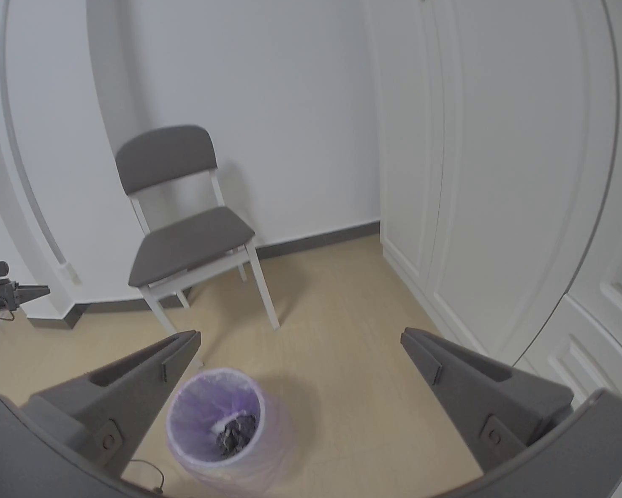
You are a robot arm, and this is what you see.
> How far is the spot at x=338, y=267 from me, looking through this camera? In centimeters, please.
approx. 111.9 centimeters
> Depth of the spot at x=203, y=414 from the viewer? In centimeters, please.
approx. 45.0 centimeters
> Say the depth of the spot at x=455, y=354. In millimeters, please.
approx. 69 millimeters
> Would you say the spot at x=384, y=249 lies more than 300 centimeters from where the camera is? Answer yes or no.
no
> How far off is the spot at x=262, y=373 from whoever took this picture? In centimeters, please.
approx. 69.4 centimeters
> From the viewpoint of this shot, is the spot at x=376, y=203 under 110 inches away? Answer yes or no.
yes
